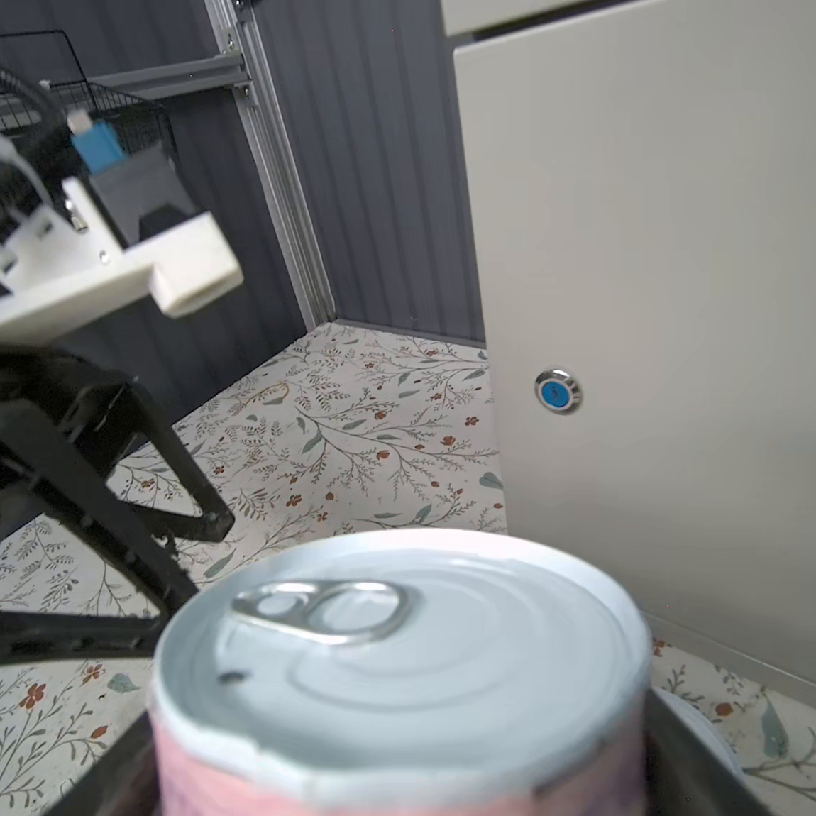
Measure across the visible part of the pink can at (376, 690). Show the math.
True span ≈ 6.9 cm
Opposite edges: (152, 690), (644, 690)
Span in pixels = 644 - 152 = 492 px
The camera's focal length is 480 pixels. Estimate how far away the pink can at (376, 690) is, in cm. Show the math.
Distance from the camera = focal length · true span / span in pixels = 480 · 6.9 / 492 = 6.7 cm
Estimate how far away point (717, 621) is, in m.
0.283
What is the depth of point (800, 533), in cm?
22.6
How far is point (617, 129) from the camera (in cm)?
18.1
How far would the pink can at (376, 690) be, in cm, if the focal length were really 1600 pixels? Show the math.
Distance from the camera = focal length · true span / span in pixels = 1600 · 6.9 / 492 = 22.4 cm
